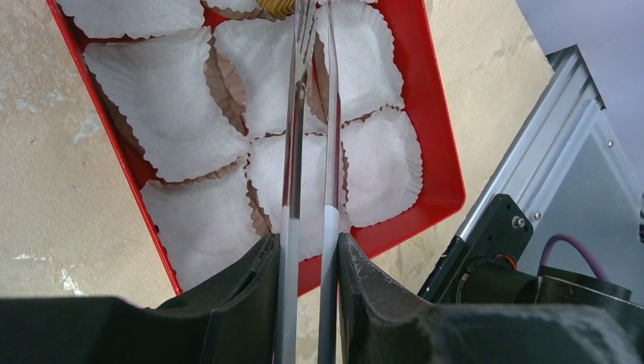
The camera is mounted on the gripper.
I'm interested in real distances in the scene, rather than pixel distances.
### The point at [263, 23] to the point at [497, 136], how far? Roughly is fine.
261 mm

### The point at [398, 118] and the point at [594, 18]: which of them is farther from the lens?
The point at [594, 18]

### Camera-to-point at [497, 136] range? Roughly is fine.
341 mm

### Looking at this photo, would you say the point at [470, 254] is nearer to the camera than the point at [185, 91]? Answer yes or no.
No

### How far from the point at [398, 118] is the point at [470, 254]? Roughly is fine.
159 mm

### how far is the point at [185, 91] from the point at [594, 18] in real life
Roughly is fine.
424 mm

